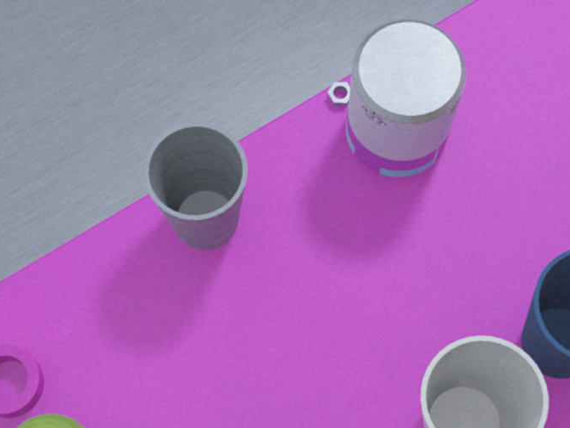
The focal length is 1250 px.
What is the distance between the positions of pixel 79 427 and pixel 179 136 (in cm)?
20.0

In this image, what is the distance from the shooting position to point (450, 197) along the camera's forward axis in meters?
0.90

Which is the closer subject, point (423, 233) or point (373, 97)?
point (373, 97)

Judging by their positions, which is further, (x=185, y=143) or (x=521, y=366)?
(x=185, y=143)

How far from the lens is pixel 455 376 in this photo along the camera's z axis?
831 millimetres

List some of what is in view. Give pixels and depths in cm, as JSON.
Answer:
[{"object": "cup", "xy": [198, 183], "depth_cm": 88.7}, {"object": "can", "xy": [404, 97], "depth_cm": 80.7}, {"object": "nut", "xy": [336, 100], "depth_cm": 91.7}]

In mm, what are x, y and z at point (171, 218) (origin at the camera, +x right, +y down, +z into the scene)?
(-73, 3, 808)

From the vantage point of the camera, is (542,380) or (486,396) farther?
(486,396)

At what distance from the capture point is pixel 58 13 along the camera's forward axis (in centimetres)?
177.3

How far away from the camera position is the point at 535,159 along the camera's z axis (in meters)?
0.91

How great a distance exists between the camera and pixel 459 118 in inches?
36.27

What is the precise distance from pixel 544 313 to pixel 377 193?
0.474 ft

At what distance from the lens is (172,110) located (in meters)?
1.73

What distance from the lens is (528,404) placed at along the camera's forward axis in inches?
31.03

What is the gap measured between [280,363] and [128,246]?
137 millimetres

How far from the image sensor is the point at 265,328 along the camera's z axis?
34.38 inches

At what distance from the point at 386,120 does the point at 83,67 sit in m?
1.01

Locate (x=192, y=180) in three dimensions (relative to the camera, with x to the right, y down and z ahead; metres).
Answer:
(-0.065, -0.024, 0.880)
